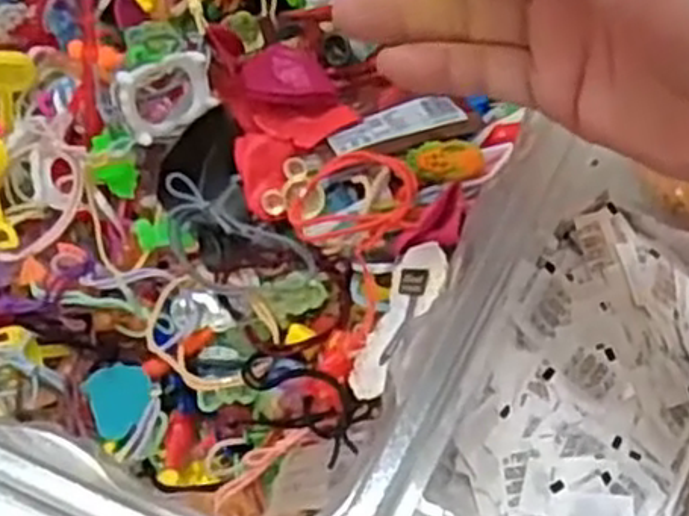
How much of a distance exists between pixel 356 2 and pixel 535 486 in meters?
0.21

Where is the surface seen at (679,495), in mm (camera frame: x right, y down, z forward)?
(142, 101, 400)

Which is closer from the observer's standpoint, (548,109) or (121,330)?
(548,109)

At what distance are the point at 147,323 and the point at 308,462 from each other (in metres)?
0.10

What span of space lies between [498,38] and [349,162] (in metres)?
0.13

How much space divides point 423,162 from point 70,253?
0.15 meters

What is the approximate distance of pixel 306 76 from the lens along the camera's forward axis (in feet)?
1.48

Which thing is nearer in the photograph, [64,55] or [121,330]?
[121,330]

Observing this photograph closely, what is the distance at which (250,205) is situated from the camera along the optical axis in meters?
0.43

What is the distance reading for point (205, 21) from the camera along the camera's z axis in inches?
18.32

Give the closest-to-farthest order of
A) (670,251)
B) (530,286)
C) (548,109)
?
(548,109), (530,286), (670,251)

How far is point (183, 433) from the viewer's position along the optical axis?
0.42 meters

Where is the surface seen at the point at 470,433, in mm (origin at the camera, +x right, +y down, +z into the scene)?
(52, 73, 401)

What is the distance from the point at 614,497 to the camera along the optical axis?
395 mm

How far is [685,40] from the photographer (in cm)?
25.1

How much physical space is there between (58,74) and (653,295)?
0.29 metres

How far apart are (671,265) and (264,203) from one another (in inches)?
7.41

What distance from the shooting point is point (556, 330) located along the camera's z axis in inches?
16.16

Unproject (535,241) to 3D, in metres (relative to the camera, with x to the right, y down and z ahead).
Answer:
(0.081, -0.007, 0.409)

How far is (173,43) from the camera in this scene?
48.1 centimetres

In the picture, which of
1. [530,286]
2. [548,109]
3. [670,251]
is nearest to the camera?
[548,109]

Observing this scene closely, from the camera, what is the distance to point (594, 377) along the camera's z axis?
406mm
